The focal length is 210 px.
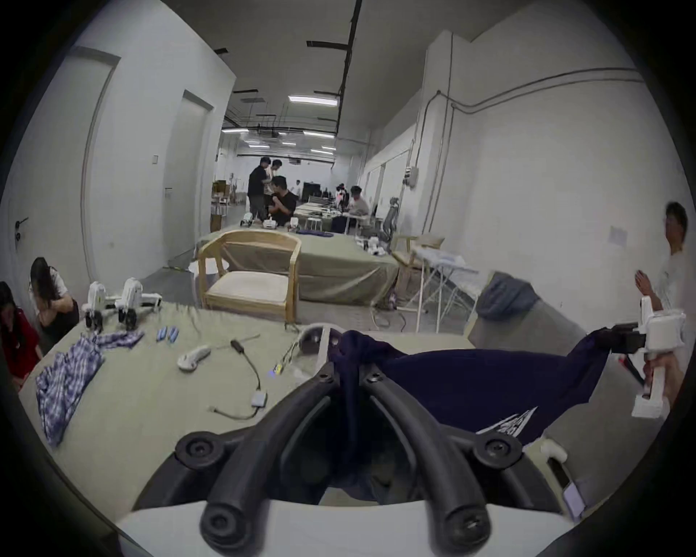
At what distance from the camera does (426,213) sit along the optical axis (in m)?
3.33

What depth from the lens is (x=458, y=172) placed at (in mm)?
3005

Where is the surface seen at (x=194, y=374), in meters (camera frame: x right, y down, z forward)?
(-0.475, 0.296, 0.479)

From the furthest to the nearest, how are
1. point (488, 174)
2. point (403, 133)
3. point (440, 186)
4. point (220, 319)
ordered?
point (403, 133) > point (440, 186) > point (488, 174) > point (220, 319)

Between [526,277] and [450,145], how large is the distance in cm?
258.1

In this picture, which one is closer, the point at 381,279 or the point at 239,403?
the point at 239,403

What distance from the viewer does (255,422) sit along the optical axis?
0.41 m

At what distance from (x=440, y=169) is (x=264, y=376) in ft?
12.43

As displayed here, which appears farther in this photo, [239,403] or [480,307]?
[480,307]

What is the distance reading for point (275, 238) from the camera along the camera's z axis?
4.387 ft

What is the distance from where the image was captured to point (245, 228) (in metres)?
2.42

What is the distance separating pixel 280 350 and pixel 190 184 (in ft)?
10.15

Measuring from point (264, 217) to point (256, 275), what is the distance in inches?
78.22

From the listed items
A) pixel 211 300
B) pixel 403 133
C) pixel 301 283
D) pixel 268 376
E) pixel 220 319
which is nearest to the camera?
pixel 268 376

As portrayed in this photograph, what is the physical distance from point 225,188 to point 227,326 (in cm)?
599.0

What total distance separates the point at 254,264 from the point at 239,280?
60.3 centimetres

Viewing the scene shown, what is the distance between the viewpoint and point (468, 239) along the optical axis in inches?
110.85

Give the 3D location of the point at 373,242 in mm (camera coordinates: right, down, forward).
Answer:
(273, -395, 2204)

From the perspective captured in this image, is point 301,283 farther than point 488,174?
No

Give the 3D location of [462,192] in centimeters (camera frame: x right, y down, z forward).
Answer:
(192.9, -147.1, 293.8)

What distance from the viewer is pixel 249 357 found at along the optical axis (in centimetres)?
61.9

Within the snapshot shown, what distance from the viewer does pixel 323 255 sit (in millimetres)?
1817

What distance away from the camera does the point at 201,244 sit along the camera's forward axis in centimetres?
159.6
